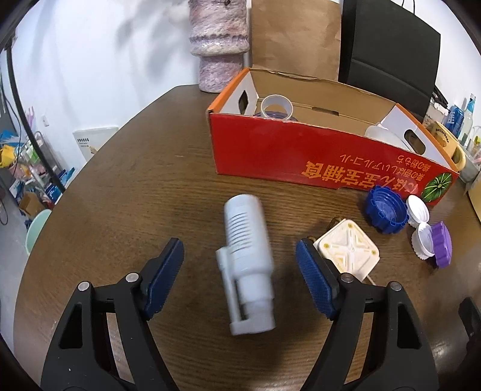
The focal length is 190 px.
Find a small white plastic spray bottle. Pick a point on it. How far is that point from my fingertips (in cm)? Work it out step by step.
Where the fingertips would meet: at (238, 238), depth ≈ 13.1 cm
Small white plastic spray bottle: at (245, 262), depth ≈ 9.7 cm
Ahead = object depth − fingertip depth = 9.7 − 13.1 = -3.4 cm
Right of the fingertips ≈ 0.4 cm
Down from the fingertips ≈ 0.5 cm
Distance = √(ahead² + right² + down²) = √((-3.4)² + 0.4² + 0.5²) = 3.5 cm
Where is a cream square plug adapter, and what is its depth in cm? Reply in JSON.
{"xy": [346, 251], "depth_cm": 9.9}
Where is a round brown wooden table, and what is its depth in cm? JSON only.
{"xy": [135, 180], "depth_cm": 18.7}
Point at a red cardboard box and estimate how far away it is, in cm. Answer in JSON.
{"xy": [301, 156], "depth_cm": 15.3}
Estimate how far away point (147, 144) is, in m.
0.236
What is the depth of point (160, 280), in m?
0.068
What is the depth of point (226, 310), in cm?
10.5
